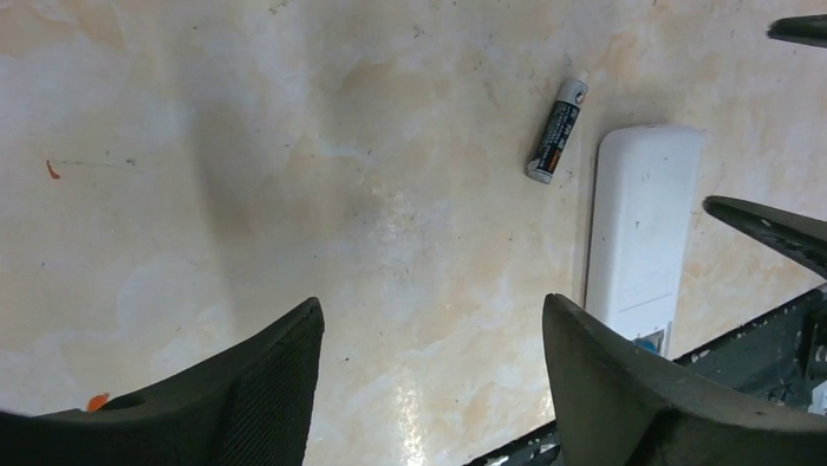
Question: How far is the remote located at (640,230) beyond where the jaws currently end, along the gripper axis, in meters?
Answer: 0.071

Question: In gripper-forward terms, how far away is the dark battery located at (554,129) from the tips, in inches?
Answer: 3.3

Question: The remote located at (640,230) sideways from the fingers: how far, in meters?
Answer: 0.092 right

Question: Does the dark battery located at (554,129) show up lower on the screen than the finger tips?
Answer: no

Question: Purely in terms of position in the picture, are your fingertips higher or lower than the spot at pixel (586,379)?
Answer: higher

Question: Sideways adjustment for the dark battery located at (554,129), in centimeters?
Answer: 4.7 right

